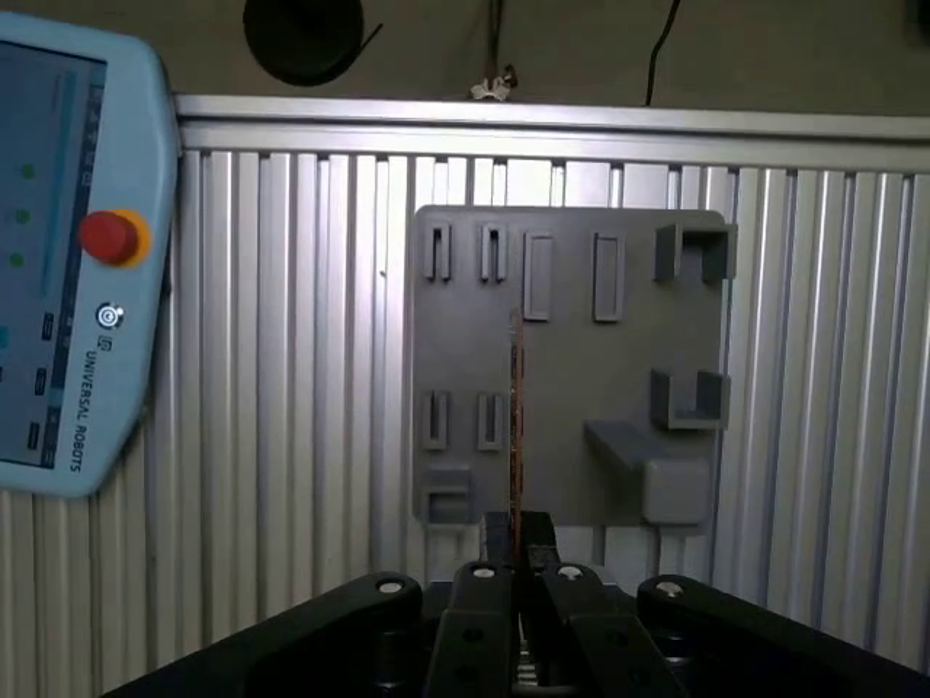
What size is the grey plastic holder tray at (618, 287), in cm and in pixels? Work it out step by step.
Actual span ≈ 21.3 cm
Edges: (568, 524), (572, 210)
Span in pixels = √((572 − 568)² + (524 − 210)²) = 314 px
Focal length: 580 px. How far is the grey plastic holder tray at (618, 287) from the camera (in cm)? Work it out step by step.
Depth = focal length × actual span / span in pixels = 580 × 21.3 / 314 = 39.3 cm
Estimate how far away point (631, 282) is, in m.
0.380
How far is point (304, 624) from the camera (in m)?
0.097
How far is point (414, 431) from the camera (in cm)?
38.6
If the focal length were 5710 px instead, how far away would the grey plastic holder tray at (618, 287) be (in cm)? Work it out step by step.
Depth = focal length × actual span / span in pixels = 5710 × 21.3 / 314 = 387.3 cm
